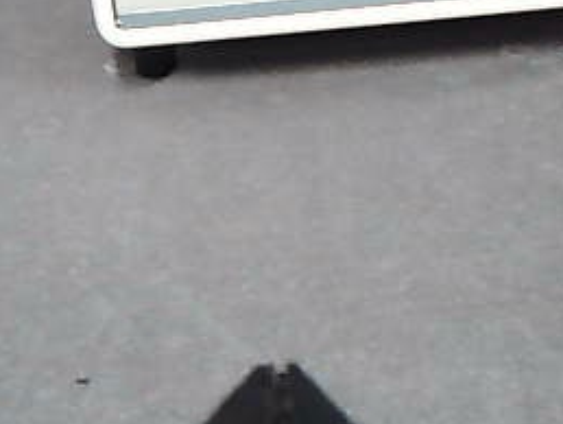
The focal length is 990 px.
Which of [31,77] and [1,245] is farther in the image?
[31,77]

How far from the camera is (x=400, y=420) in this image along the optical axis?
0.270m

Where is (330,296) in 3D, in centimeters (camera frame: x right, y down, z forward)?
(1.5, 2.7, 31.2)

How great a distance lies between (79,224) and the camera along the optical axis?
0.350m

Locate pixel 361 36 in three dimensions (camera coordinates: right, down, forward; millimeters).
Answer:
(37, -81, 457)

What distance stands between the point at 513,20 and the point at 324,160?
0.143 m

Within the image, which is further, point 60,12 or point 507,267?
point 60,12

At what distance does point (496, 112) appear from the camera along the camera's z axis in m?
0.395

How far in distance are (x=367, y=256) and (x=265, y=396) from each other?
211 millimetres

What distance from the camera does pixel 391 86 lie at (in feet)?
1.372

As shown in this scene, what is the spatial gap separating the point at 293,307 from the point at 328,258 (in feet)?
0.085

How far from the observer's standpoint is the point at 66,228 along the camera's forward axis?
0.349m

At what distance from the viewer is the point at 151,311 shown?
12.25 inches

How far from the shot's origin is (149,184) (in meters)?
0.368

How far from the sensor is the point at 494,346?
29.1 centimetres

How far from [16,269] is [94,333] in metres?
0.045

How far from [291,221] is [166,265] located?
47mm

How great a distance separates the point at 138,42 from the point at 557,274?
191mm

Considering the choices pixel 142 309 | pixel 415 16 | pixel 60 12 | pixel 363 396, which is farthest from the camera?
pixel 60 12

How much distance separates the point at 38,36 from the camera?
475 millimetres

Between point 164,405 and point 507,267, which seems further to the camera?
point 507,267

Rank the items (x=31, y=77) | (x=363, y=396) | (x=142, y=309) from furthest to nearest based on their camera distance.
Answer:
(x=31, y=77) > (x=142, y=309) > (x=363, y=396)

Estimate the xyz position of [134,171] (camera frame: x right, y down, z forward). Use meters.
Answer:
(-0.056, -0.015, 0.375)
